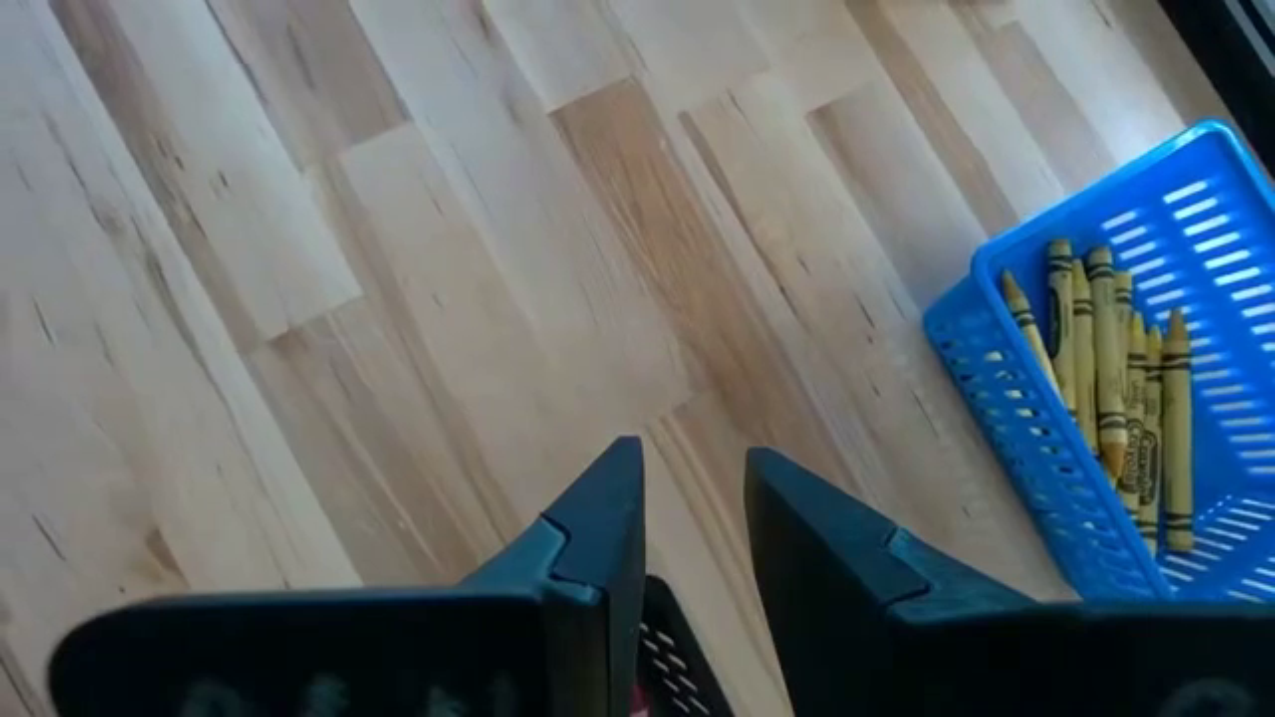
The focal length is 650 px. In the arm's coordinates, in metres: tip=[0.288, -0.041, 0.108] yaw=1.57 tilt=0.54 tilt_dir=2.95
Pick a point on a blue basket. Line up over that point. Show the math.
Blue basket: pixel (1180, 212)
Where the gripper would land: (640, 469)
Error right in the image: about 0.197 m
Error up in the image: about 0.094 m
Image right, in the arm's axes = (cos(yaw), sin(yaw)) = (cos(1.57), sin(1.57)) = (0.001, 1.000)
Image up, in the arm's axes = (-sin(yaw), cos(yaw)) = (-1.000, 0.001)
Move = error right * image right + error up * image up = 0.197 * (0.001, 1.000) + 0.094 * (-1.000, 0.001) = (-0.094, 0.197) m
New position = tip + move = (0.288, -0.041) + (-0.094, 0.197) = (0.194, 0.156) m
Distance to move = sqrt((-0.094)^2 + 0.197^2) = 0.218 m
Lined up before the move (within 0.02 m)? 0.218 >= 0.02, so no
